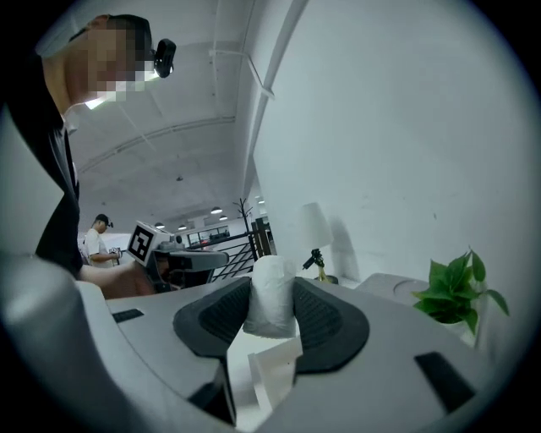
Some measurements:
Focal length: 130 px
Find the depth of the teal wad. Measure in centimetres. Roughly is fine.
Not in view
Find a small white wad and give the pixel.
(x=270, y=303)
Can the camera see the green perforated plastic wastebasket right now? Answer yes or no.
No
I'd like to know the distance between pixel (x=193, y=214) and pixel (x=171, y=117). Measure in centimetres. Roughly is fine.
517
